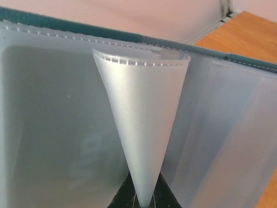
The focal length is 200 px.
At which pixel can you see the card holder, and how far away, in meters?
(50, 129), 0.076 meters

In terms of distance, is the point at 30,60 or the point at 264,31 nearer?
the point at 30,60

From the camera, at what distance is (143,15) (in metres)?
0.59

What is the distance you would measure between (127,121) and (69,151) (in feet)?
0.10

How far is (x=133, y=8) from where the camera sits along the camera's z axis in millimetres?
562

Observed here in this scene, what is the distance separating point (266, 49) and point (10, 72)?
23.71 inches

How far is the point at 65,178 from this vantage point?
0.09 meters

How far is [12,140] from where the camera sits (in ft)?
0.23

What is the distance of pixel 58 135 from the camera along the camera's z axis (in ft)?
0.26

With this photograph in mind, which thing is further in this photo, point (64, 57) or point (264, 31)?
point (264, 31)

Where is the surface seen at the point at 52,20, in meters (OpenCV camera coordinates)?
(-0.027, -0.026, 0.062)

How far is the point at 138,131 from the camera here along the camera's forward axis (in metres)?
0.07

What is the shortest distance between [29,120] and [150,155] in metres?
0.05

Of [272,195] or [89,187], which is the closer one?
[89,187]

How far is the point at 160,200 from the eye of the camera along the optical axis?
2.40 inches

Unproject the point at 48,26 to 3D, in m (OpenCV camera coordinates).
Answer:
(-0.028, -0.025, 0.063)

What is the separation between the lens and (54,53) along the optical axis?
6.7cm
